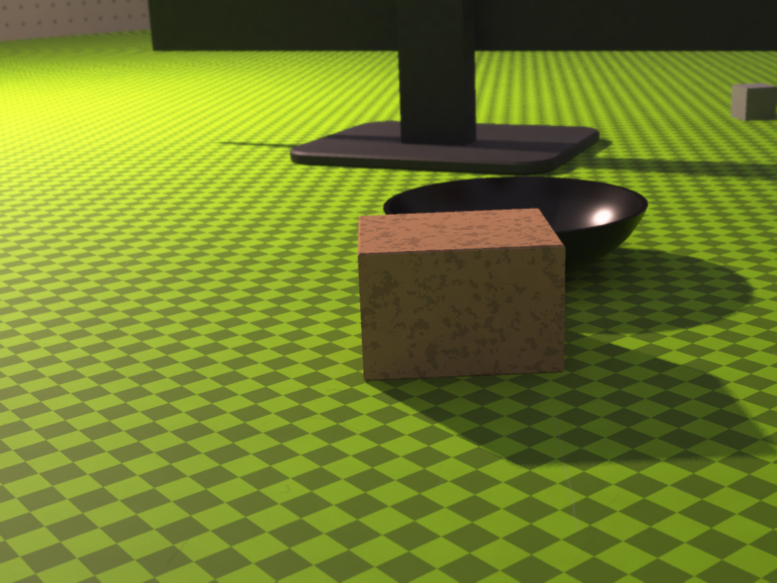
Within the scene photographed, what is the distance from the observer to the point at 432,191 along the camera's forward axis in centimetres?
59.4

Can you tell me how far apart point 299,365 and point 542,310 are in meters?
0.100

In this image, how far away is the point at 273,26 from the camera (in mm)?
916

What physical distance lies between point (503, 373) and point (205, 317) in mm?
153

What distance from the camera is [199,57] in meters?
1.845

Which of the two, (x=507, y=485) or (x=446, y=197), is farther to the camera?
(x=446, y=197)

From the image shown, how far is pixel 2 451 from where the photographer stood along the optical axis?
36.5cm

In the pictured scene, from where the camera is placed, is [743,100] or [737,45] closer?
[737,45]

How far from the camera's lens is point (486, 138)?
0.874 meters

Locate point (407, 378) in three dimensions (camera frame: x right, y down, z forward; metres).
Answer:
(0.007, 0.033, 0.413)

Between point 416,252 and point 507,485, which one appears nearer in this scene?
point 507,485

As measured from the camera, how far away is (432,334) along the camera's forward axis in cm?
40.7

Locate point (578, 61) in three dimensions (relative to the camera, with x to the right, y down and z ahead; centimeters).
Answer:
(27.0, -32.8, 154.2)

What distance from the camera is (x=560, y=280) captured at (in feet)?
1.318

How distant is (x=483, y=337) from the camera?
40.8cm

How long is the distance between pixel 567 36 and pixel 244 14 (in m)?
0.285

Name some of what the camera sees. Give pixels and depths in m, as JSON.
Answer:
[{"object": "box", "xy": [460, 295], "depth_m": 0.403}]

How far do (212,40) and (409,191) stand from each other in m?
0.433
